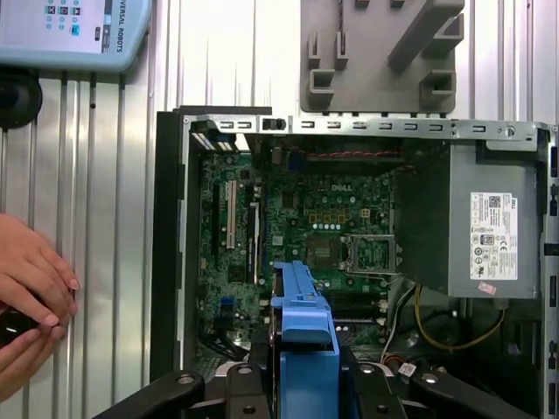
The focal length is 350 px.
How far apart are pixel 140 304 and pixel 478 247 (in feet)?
1.334

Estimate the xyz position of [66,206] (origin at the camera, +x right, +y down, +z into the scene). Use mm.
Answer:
(-289, -5, 466)

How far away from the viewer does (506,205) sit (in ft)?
1.015

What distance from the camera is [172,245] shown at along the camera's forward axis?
11.46 inches

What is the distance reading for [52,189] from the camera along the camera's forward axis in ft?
1.533

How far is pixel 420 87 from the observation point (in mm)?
465

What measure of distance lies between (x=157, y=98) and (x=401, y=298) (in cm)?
41.9

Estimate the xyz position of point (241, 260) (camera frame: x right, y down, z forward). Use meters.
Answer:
(-0.049, 0.065, 0.446)

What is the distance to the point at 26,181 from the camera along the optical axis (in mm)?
467

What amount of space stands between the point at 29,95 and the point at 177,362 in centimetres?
41.8

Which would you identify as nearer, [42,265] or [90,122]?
[42,265]

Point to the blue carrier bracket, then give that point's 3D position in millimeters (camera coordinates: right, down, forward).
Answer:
(304,322), at (10, 43, 132)

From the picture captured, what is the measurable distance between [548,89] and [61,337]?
743 mm

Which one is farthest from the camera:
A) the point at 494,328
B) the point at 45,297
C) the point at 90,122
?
the point at 90,122

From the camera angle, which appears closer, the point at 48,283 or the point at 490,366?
the point at 490,366

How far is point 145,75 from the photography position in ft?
1.554

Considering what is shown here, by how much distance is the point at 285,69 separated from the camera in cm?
47.5

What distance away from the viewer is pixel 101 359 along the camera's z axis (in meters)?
0.460
